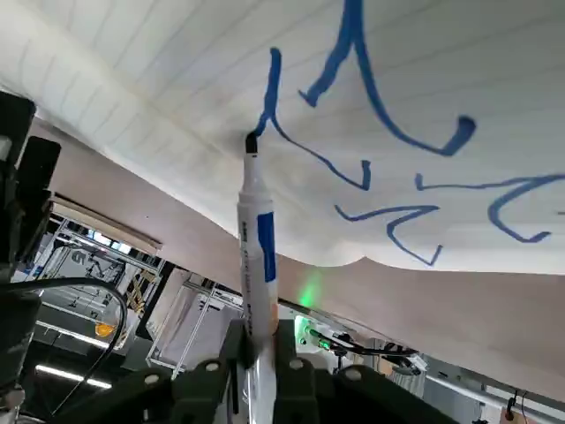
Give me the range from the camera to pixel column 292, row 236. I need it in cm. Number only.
21.8
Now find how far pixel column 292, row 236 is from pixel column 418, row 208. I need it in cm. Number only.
10.0
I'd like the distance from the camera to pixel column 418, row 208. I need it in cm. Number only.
13.1
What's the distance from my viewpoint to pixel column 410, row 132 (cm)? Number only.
9.4
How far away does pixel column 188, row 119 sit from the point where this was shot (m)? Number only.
0.133
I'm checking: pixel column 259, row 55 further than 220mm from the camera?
No.
